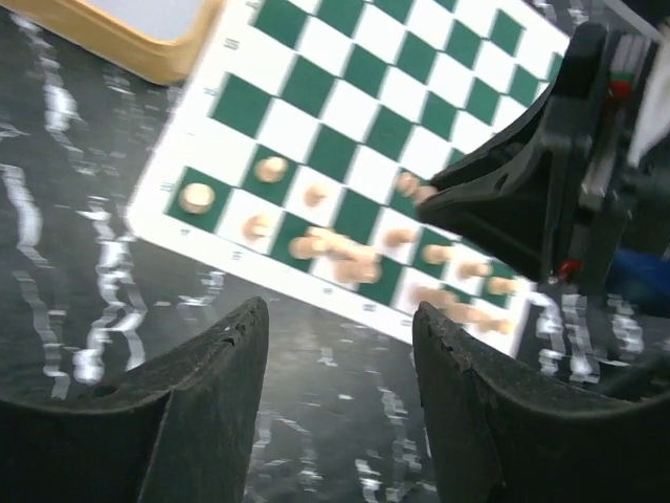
Operator: Point (224, 402) is further than point (173, 440) by how much? Roughly is fine. Spell it out.
Robot: twenty-seven millimetres
Operator: How far away does point (106, 215) sit from the point where this was shot? Roughly is fine. Spell it out.
Robot: two hundred ninety-one millimetres
Operator: How much distance separates the camera from point (70, 166)? Roughly is fine. Spell it out.
Robot: two hundred eighty-five millimetres
Operator: Can you estimate how far point (341, 256) is from point (224, 402)? Roughly is fine. Spell it out.
Robot: two hundred fifty-five millimetres
